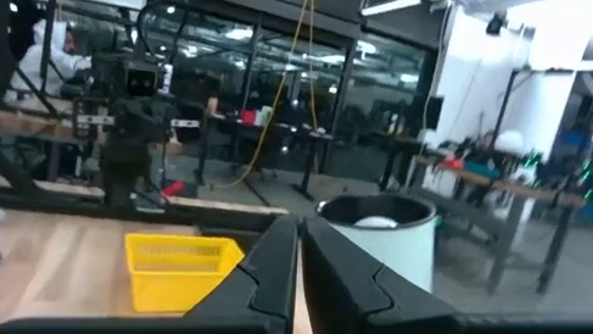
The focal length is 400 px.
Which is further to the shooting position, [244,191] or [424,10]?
[424,10]

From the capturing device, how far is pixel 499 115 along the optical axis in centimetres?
465.8

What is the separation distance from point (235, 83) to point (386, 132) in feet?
5.999

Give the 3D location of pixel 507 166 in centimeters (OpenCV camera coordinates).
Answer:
(180.4, -0.4, 353.5)

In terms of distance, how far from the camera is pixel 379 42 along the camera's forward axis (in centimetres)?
477.4

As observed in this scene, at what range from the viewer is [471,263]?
3.612 metres

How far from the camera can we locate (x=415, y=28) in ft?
15.661

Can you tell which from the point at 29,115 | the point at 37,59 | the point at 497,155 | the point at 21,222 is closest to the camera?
the point at 21,222

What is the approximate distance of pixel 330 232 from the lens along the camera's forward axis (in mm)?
95

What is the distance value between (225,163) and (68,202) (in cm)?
379.6

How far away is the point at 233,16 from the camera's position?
14.256 feet

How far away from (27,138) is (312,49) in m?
3.588

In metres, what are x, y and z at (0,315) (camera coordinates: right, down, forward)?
(-0.303, 0.152, 0.380)

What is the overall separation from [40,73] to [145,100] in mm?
2138

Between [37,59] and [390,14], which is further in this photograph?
[390,14]

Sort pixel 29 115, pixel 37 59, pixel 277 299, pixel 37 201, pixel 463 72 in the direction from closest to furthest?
pixel 277 299 < pixel 37 201 < pixel 29 115 < pixel 37 59 < pixel 463 72

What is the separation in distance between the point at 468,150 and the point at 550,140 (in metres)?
1.312

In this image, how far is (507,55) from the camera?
459.7cm

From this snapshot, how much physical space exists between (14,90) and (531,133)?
4.830m

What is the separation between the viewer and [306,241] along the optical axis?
3.62 inches

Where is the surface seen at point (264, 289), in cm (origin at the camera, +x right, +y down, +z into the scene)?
(-0.5, 2.0, 6.5)

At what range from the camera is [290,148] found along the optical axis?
4688 mm

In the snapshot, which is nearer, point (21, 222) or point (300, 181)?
point (21, 222)
